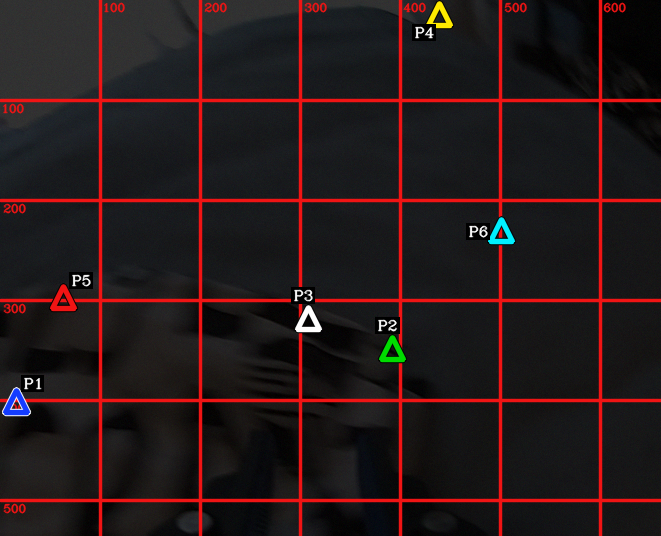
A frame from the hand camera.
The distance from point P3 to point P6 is 17 centimeters.
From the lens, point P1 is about 19 centimeters away.
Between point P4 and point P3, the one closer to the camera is point P3.
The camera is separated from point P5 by 24 centimeters.
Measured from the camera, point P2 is 23 centimeters away.
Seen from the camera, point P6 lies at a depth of 30 centimeters.
